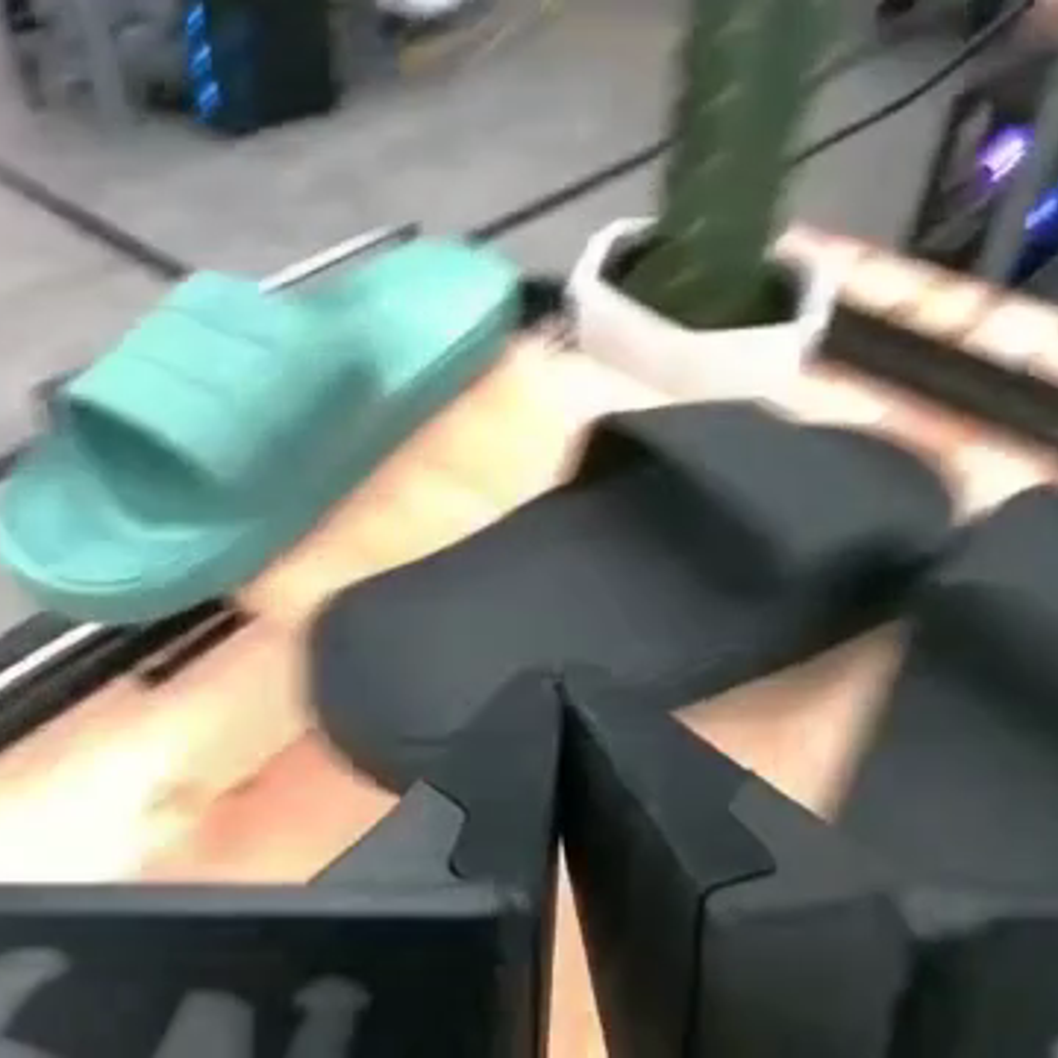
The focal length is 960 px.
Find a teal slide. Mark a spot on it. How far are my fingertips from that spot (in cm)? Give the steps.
Where the fingertips would meet: at (565, 704), depth: about 11.0 cm
Teal slide: at (224, 424), depth: about 31.6 cm
Ahead = object depth - fingertip depth = 31.6 - 11.0 = 20.6 cm
Right of the fingertips: about -9.4 cm
Down from the fingertips: about -5.7 cm
Total distance = sqrt(ahead^2 + right^2 + down^2) = sqrt(20.6^2 + (-9.4)^2 + (-5.7)^2) = 23.3 cm
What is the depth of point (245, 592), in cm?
33.6
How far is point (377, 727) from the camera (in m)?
0.260
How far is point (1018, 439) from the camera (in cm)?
65.7
